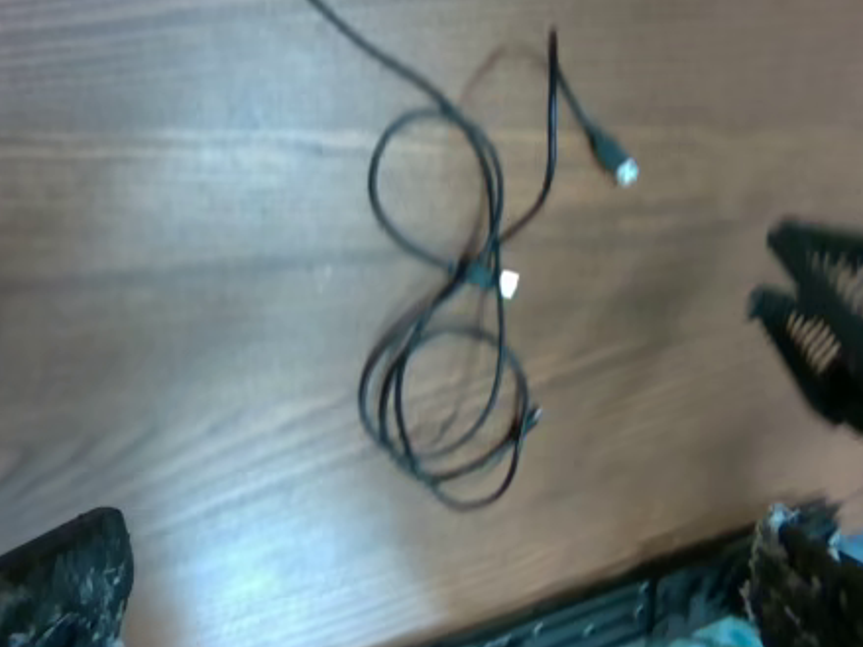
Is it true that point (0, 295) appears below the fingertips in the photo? No
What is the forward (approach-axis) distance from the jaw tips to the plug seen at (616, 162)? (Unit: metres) ~0.407 m
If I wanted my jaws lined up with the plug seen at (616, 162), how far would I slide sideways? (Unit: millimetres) Right by 122 mm
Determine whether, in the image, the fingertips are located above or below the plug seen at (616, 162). Below
